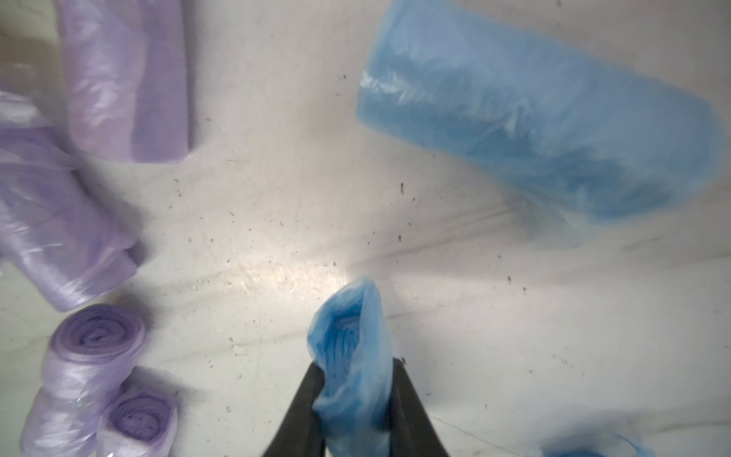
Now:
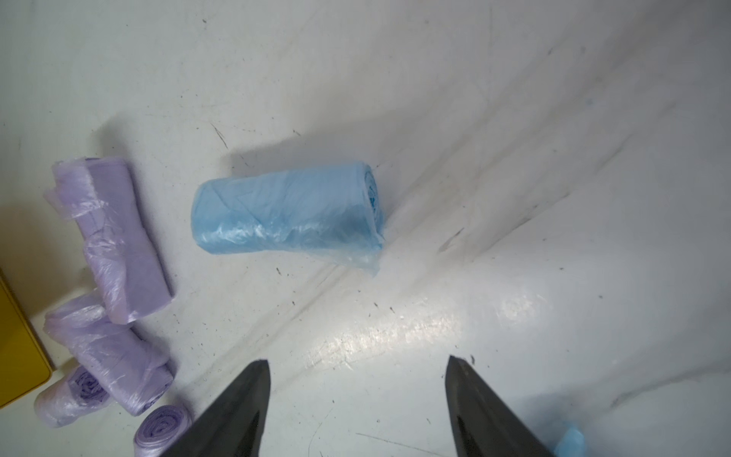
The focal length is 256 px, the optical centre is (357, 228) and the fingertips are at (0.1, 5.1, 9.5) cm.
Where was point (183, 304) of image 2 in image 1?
[202, 171]
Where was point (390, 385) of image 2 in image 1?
[467, 365]
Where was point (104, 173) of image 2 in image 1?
out of view
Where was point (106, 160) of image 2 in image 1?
out of view
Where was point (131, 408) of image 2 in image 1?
[63, 300]
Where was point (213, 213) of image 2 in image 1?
[428, 51]
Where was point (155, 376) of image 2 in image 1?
[117, 261]
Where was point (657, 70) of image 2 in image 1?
out of view
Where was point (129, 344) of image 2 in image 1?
[72, 195]
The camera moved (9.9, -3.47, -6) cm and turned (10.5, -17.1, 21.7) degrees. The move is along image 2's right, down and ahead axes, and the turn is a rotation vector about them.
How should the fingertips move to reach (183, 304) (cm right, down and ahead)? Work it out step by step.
Match in image 1: (202, 171)
Lens distortion: small
With the camera's turn undone = (202, 171) rotated by (-10.5, 17.1, -21.7) degrees = (292, 262)
Disparity in x = 292 − 183 = 109 px
Pixels from centre = 292 − 357 = -65 px
Depth = (focal length × move right − pixels from centre × move ahead) / disparity = (256 × 9.9 − (-65) × (-6)) / 109 = (2534.4 − 390) / 109 = 2144.4 / 109 = 19.7 cm
Right of the camera ≈ -13.5 cm
Down from the camera ≈ 5.4 cm
Offset = (right, down, depth) − fingertips = (-13.5, 5.4, 19.7) − (0.1, 5.1, 9.5) = (-13.6, 0.3, 10.2) cm
Between the fingers? no
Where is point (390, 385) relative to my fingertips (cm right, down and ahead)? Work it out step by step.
Match in image 1: (467, 365)
Lens distortion: small
With the camera's turn undone = (467, 365) rotated by (-10.5, 17.1, -21.7) degrees = (675, 388)
Disparity in x = 675 − 390 = 285 px
Pixels from centre = 675 − 357 = 318 px
Depth = (focal length × move right − pixels from centre × move ahead) / disparity = (256 × 9.9 − 318 × (-6)) / 285 = (2534.4 − (-1908)) / 285 = 4442.4 / 285 = 15.6 cm
Right of the camera ≈ 2.0 cm
Down from the camera ≈ 8.9 cm
Offset = (right, down, depth) − fingertips = (2.0, 8.9, 15.6) − (0.1, 5.1, 9.5) = (1.9, 3.8, 6.1) cm
Between the fingers? no
